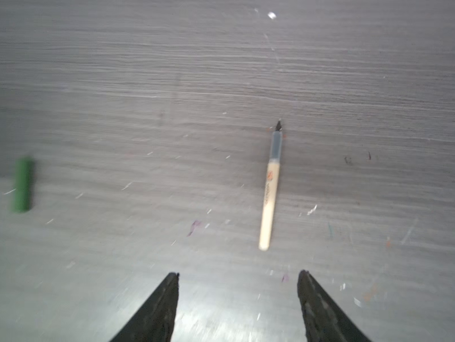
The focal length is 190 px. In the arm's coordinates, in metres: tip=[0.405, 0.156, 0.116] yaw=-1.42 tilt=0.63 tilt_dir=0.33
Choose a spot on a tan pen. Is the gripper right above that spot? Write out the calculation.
Tan pen: at (273, 166)
Spot straight below the gripper: (252, 241)
Offset right in the image ~ 0.023 m
Offset up in the image ~ 0.069 m
Image right, in the arm's axes = (cos(yaw), sin(yaw)) = (cos(-1.42), sin(-1.42)) = (0.150, -0.989)
Image up, in the arm's axes = (-sin(yaw), cos(yaw)) = (0.989, 0.150)
Move = offset right * image right + offset up * image up = 0.023 * (0.150, -0.989) + 0.069 * (0.989, 0.150) = (0.072, -0.012) m
Target = tip + move = (0.405, 0.156) + (0.072, -0.012) = (0.477, 0.144) m
Length of the move = sqrt(0.072**2 + (-0.012)**2) = 0.073 m
Lined up (within 0.02 m)? 0.073 >= 0.02, so no
